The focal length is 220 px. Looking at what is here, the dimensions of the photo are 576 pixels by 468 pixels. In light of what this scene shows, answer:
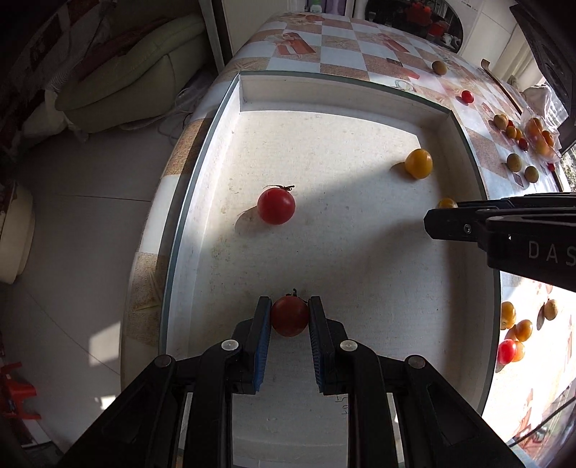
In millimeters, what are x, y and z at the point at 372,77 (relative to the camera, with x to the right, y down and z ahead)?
(104, -210, 205)

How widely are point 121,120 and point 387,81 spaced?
1.223 metres

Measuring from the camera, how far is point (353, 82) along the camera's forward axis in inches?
5.99

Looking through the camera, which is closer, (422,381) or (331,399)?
(422,381)

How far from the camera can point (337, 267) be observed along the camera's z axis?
13.7 cm

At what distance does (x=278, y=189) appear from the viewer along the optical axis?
0.131 meters

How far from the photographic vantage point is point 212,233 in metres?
0.144

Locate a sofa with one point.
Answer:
(137, 72)

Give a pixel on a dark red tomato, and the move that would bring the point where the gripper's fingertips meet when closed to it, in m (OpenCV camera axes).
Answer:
(290,318), offset (0.000, 0.003, -0.020)

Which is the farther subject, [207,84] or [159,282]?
[207,84]

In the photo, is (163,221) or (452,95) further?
(452,95)

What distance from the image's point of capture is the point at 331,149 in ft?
0.534

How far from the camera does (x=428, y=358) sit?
0.119 m

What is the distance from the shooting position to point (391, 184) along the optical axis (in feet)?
0.507

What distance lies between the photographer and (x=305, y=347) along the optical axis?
0.123 metres

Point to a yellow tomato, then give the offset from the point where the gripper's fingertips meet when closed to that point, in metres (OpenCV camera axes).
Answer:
[418,164], offset (0.099, -0.097, 0.011)

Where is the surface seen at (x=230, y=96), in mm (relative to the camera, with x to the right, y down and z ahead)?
(-48, -122, 148)

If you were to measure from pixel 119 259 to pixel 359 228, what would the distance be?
957 millimetres

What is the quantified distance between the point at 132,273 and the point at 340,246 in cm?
15.3

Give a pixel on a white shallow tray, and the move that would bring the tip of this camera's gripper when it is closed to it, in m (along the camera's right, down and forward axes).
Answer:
(252,94), offset (-0.035, -0.178, 0.043)

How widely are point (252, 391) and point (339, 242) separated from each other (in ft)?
0.337
